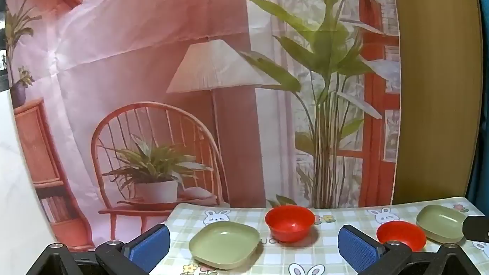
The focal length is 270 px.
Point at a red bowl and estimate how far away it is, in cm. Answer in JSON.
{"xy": [290, 222], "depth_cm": 66.2}
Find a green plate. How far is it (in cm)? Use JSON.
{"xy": [223, 245], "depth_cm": 59.9}
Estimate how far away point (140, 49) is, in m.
0.603
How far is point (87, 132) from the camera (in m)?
0.692
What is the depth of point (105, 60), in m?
0.609
